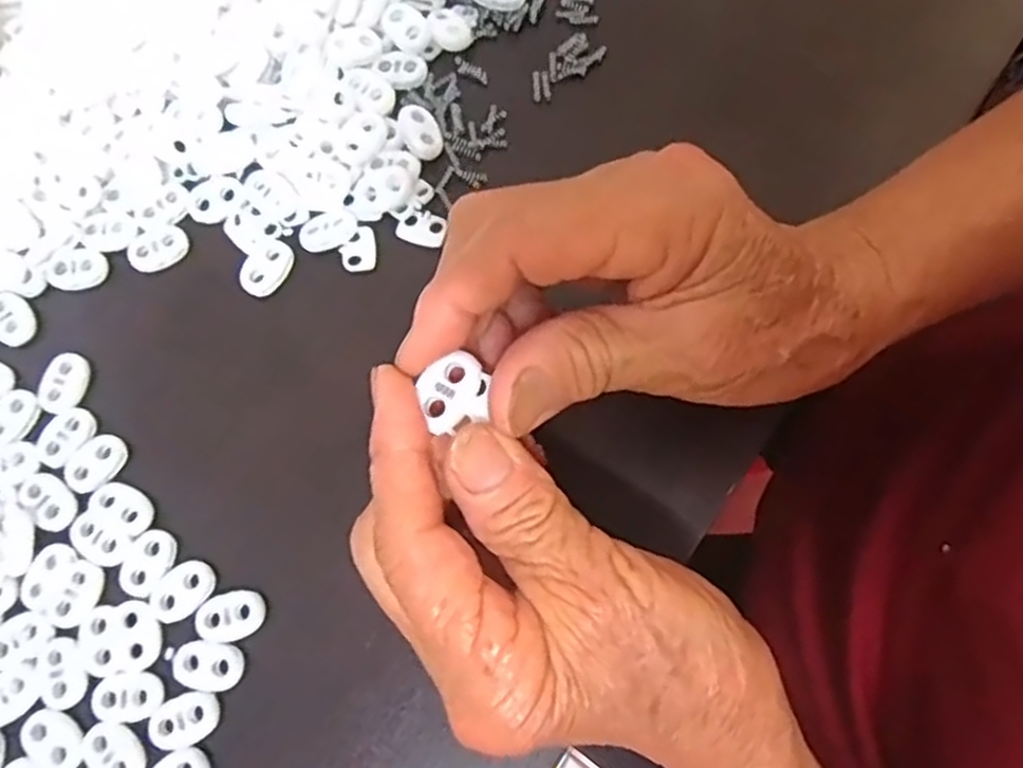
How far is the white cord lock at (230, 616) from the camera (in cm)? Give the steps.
Edges: (195, 628), (266, 606)
Physical span ~ 2.5 cm
Span in pixels = sqrt((266 - 195)**2 + (628 - 606)**2) = 74 px
Focal length ~ 760 px
Distance = focal length * physical span / span in pixels = 760 * 2.5 / 74 = 25.7 cm
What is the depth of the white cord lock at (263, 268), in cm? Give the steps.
Edges: (282, 241), (250, 295)
Physical span ~ 2.3 cm
Span in pixels = sqrt((282 - 250)**2 + (295 - 241)**2) = 63 px
Distance = focal length * physical span / span in pixels = 760 * 2.3 / 63 = 27.7 cm
